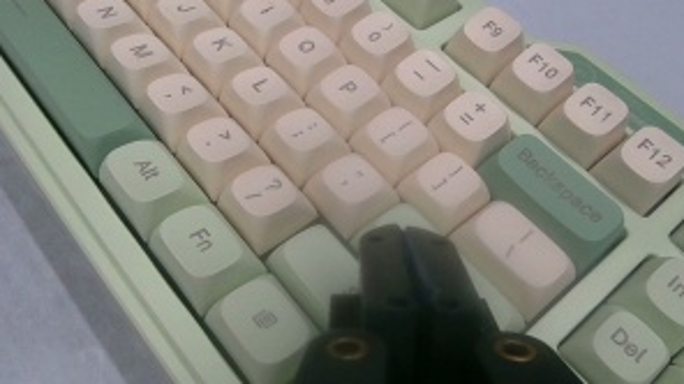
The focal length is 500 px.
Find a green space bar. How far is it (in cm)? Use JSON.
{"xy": [95, 121], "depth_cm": 12.2}
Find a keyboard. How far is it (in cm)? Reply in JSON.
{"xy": [243, 119], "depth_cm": 13.1}
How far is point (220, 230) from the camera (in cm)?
11.2
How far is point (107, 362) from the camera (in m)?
0.122
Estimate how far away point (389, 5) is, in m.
0.158
